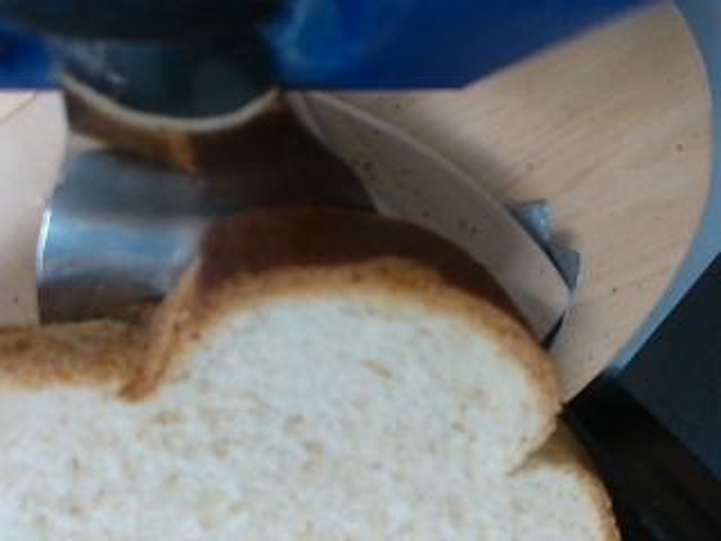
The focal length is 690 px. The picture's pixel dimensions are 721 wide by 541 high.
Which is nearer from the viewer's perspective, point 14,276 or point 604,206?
point 14,276

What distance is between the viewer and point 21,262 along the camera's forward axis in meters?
0.111

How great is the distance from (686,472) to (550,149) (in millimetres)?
70

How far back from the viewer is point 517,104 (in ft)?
0.449

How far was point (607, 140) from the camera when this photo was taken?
142 millimetres

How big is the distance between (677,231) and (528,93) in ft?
0.153

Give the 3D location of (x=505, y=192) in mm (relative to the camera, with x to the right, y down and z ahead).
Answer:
(28, -15, 142)

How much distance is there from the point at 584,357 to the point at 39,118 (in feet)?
0.393

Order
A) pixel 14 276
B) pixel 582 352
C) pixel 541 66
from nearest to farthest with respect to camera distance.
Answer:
pixel 14 276 < pixel 541 66 < pixel 582 352

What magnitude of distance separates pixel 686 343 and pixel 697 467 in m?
0.057

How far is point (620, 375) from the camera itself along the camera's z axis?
0.607ft

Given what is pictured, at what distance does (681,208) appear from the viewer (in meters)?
0.150

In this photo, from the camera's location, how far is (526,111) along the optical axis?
13.8 centimetres

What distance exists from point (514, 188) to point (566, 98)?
20mm

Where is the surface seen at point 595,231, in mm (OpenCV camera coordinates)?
(48, -8, 148)

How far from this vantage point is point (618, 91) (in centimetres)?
13.9

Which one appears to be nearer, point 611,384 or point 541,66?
point 541,66

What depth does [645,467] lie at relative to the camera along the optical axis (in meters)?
0.144

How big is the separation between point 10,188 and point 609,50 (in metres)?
0.111

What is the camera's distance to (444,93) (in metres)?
0.134

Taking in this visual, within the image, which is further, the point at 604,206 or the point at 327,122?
the point at 604,206

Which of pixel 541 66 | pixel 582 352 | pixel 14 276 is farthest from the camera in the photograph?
pixel 582 352

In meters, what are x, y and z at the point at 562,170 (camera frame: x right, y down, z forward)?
(0.039, -0.020, 0.143)
